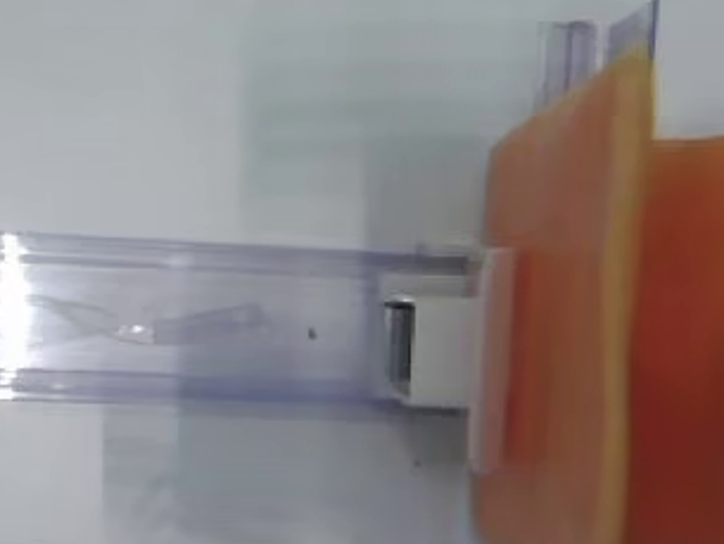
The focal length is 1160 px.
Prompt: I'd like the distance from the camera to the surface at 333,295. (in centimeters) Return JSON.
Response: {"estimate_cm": 24.7}

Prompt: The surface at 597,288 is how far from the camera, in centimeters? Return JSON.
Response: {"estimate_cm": 15.8}

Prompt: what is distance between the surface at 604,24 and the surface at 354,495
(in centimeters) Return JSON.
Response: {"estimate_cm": 11.3}

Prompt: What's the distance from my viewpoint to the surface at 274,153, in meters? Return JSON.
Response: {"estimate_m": 0.245}

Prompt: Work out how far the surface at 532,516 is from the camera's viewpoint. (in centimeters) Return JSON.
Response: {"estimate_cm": 18.8}

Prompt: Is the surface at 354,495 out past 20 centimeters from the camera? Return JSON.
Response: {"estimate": true}

